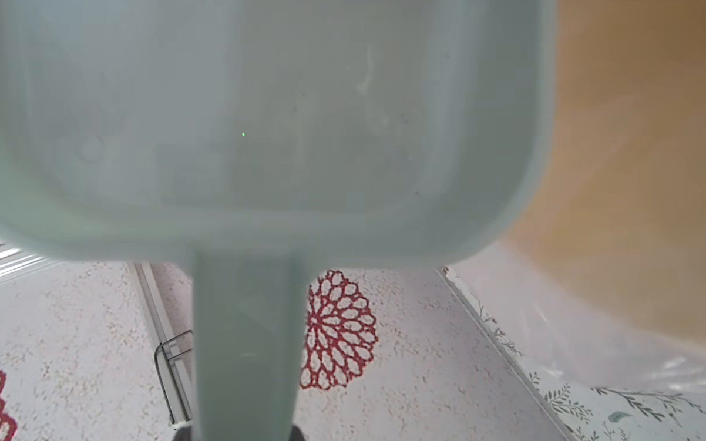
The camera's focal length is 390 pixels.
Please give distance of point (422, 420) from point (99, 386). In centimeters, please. 39.9 cm.
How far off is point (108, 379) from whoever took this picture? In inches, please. 16.6 in.
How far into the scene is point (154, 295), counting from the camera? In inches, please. 18.8 in.
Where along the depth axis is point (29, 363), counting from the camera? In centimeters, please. 39.6 cm.
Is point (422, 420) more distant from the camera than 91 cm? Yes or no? No.
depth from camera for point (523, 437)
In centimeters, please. 55.9 cm.
